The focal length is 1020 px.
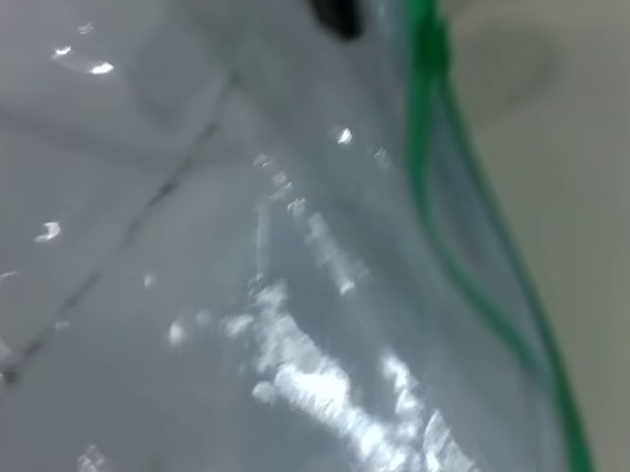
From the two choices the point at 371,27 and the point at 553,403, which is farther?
the point at 371,27

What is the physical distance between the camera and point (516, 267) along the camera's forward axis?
1.214 ft

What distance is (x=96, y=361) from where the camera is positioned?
0.371 m

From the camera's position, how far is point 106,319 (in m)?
0.376

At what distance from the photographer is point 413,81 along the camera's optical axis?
15.67 inches

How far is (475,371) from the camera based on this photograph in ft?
1.170

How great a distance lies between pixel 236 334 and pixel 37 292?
0.075 metres

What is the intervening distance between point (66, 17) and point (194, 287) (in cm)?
12.6

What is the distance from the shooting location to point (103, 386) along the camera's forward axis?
0.368m

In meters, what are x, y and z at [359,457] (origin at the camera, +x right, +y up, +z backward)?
(0.015, -0.076, -0.348)

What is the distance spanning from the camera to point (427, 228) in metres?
0.378

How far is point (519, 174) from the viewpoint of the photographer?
15.07 inches

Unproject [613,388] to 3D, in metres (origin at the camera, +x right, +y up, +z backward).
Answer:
(0.105, -0.054, -0.352)

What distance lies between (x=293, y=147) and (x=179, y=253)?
5.9 cm

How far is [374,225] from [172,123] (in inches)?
3.44

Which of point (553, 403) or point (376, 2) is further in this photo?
point (376, 2)

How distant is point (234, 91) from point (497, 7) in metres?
0.108

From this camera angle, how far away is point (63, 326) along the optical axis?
0.378m

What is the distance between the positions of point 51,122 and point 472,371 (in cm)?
18.7

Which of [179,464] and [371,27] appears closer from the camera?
[179,464]

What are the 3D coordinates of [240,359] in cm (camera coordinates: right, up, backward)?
(-2.7, -4.4, -36.5)
